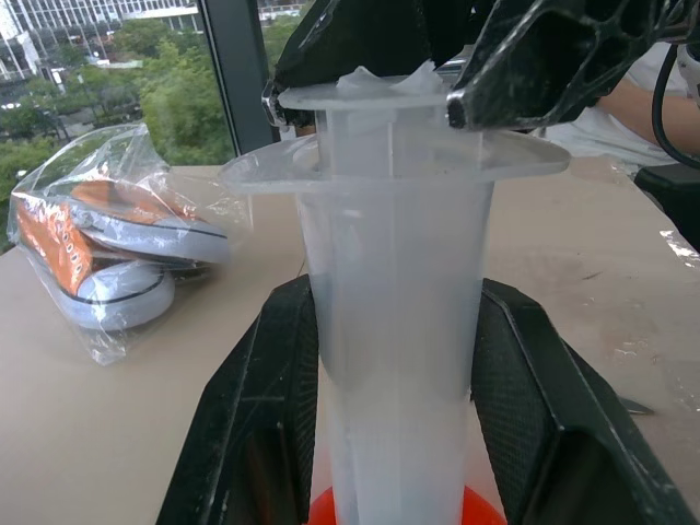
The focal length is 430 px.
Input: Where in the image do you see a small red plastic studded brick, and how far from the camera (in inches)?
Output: small red plastic studded brick not found
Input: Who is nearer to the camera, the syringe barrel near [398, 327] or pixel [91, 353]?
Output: the syringe barrel near [398, 327]
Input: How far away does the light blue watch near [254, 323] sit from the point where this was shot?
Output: no light blue watch in this image
